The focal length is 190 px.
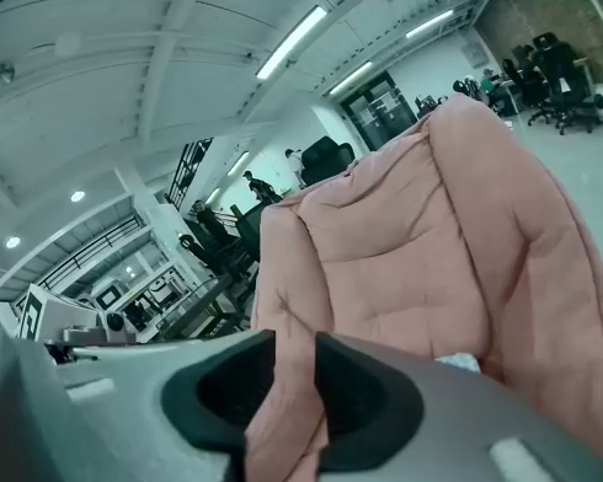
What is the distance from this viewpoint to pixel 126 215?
1763 millimetres

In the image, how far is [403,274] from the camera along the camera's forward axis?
382 mm

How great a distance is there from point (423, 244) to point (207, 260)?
7.664 feet

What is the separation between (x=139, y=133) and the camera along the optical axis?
1875 millimetres

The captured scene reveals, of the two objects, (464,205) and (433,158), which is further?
(433,158)

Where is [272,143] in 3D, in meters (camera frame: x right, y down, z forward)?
(-0.684, -2.349, 4.130)

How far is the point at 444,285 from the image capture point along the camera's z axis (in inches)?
12.29

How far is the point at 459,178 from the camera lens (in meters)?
0.276

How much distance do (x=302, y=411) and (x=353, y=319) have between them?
0.237m

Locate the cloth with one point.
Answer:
[463, 362]

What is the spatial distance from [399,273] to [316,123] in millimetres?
4151

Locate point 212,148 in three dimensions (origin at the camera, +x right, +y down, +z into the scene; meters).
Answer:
(-2.151, -2.260, 3.973)

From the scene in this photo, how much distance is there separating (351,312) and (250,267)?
2057mm

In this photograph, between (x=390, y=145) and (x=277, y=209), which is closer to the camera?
(x=390, y=145)

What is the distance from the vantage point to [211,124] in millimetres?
2903

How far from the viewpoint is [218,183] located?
4733 millimetres

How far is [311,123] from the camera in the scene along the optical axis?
3.651 m

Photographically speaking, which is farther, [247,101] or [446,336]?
[247,101]
